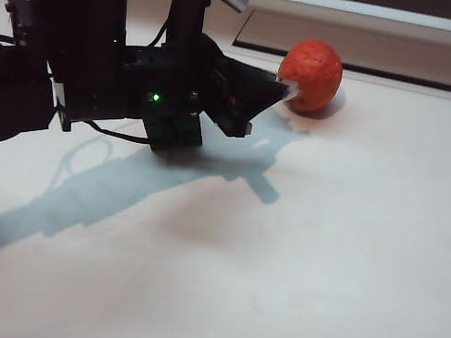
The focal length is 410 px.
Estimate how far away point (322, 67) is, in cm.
44.1
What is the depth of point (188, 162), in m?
0.45
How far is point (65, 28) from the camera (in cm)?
26.1
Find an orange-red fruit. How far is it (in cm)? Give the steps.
Location: (313, 64)
Edge pixels: (299, 43), (325, 104)
Apparent span = √((325 - 299)² + (104 - 43)²) = 66 px
Physical span ≈ 7.1 cm
Depth = focal length · physical span / apparent span = 410 · 7.1 / 66 = 44.1 cm
